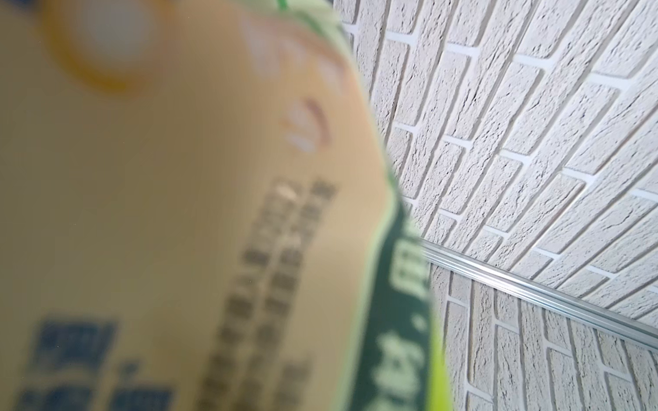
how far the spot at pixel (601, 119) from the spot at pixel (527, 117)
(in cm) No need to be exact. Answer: 9 centimetres
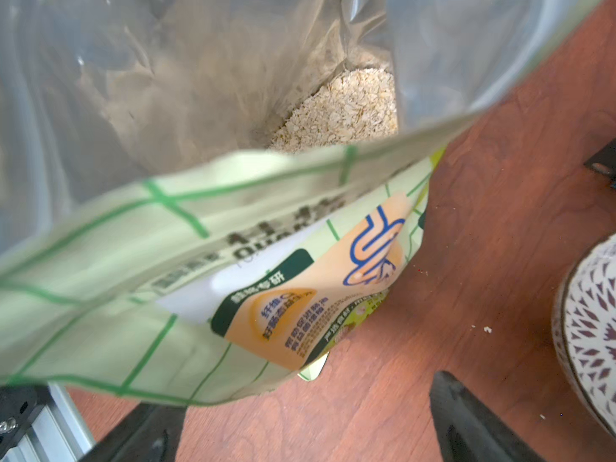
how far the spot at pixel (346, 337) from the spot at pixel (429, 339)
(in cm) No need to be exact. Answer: 6 centimetres
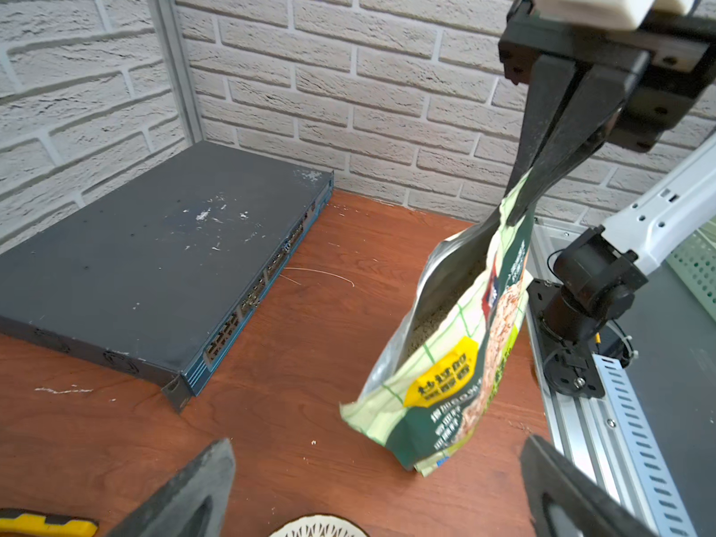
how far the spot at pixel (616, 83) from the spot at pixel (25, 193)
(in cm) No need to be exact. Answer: 66 centimetres
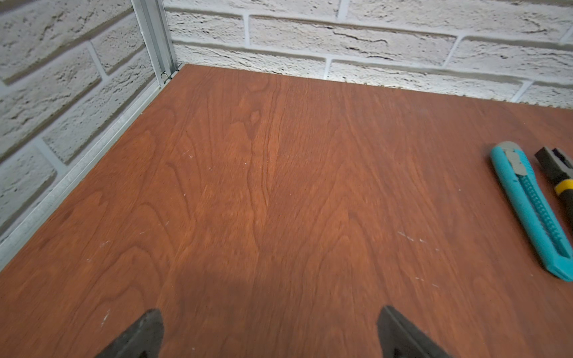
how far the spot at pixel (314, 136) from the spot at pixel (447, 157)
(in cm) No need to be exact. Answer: 16 centimetres
